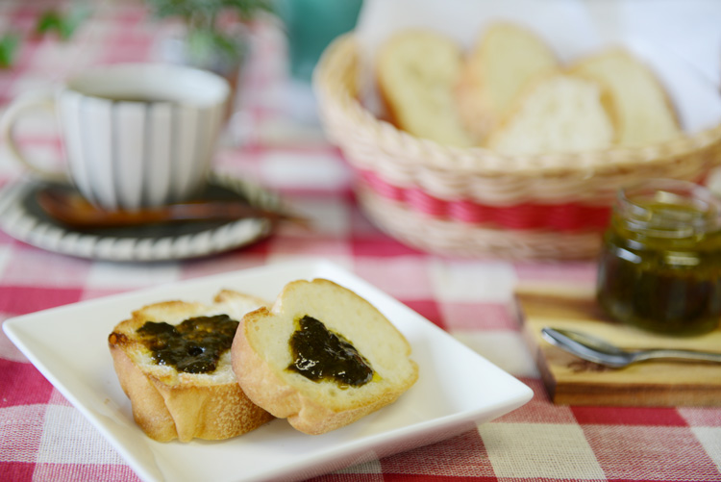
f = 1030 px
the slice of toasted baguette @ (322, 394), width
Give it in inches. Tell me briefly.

The slice of toasted baguette @ (322, 394) measures 2.7 inches across.

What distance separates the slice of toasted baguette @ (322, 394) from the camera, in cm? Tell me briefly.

The slice of toasted baguette @ (322, 394) has a depth from the camera of 36.6 centimetres.

